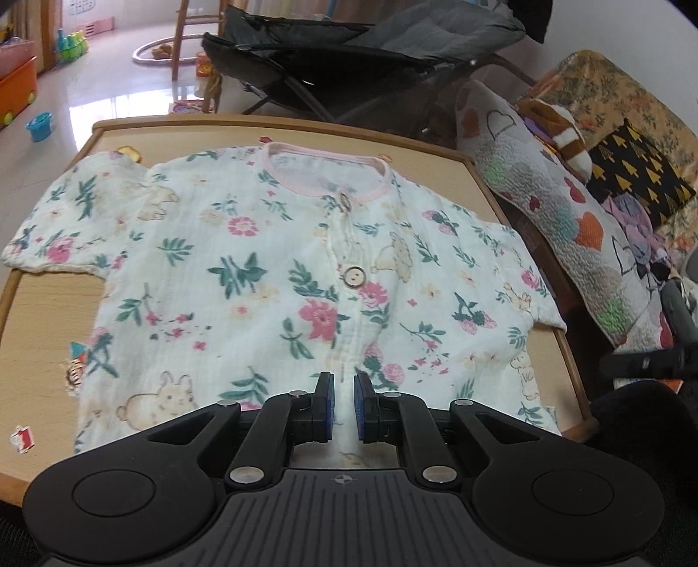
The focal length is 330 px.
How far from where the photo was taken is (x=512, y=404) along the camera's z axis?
0.204 metres

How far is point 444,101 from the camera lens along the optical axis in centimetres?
106.0

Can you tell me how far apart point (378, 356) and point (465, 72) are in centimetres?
131.2

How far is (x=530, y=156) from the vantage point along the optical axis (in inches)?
30.81

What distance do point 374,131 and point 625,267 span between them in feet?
2.407

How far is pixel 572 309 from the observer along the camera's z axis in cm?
86.2

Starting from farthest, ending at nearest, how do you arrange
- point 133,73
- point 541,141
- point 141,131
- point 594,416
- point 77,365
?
point 133,73 > point 541,141 > point 141,131 > point 594,416 > point 77,365

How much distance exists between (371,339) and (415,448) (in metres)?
0.135

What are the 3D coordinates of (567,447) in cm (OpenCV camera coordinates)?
(5.4, 3.5, 6.0)

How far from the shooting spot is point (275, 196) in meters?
0.260

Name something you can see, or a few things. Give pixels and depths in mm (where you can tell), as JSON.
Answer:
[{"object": "wooden table", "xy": [48, 314]}, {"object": "floral shirt", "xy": [279, 279], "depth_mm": 218}]

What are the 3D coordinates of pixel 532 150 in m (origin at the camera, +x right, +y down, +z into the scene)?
(0.564, -0.457, 0.787)

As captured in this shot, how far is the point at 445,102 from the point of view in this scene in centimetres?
106.0

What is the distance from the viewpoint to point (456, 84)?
1.010 m

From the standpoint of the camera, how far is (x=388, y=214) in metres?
0.280

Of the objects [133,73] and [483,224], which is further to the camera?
[133,73]

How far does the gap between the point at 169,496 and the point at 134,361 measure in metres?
0.138

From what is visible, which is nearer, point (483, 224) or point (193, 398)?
point (193, 398)
